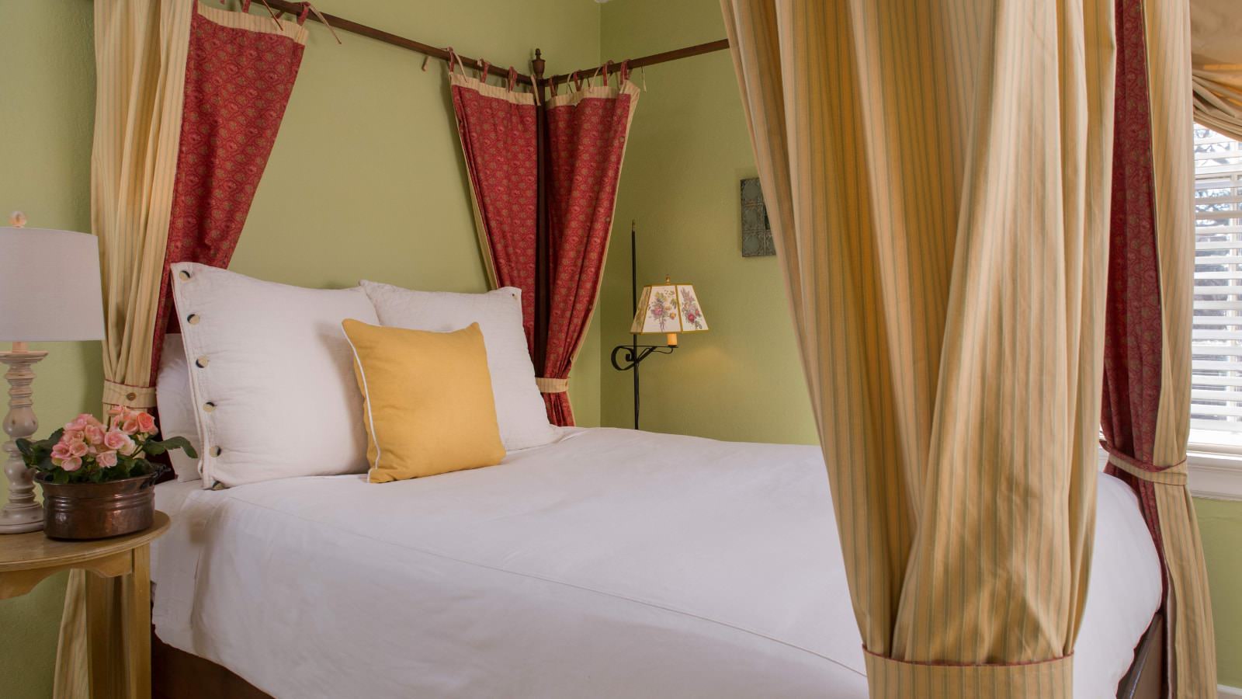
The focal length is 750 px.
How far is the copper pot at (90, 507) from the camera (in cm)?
167.6
